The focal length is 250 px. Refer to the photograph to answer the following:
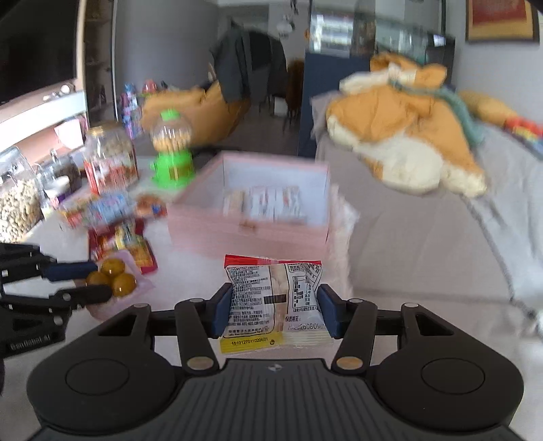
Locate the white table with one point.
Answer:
(390,339)

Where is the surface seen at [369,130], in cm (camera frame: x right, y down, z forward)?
(34.6, -36.2, 83.4)

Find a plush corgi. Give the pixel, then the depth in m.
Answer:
(407, 142), 0.687 m

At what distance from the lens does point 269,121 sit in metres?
3.240

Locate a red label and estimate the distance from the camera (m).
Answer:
[110, 163], 0.400 m

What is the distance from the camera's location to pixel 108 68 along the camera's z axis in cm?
174.3

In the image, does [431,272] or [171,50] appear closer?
[431,272]

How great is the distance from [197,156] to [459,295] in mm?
2017

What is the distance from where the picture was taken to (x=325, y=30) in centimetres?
118.1

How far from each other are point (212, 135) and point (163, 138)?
1.260m

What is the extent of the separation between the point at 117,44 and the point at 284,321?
327.5 centimetres

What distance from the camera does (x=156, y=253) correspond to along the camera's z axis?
0.312 m

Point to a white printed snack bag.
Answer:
[275,299]

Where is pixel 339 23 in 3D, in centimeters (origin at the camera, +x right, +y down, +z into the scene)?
(39.9, -126.9, 114.0)

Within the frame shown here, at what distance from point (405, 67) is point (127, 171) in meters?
1.262

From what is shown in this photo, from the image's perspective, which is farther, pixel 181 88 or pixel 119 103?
pixel 181 88

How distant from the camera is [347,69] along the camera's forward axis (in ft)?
4.050

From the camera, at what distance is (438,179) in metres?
0.652

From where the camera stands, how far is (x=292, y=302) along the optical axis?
5.01 inches

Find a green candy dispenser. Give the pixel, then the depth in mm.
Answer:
(171, 153), 440 mm

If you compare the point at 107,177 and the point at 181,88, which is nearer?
the point at 107,177

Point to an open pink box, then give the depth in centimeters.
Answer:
[251,227], 27.8 centimeters

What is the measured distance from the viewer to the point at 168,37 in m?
2.645
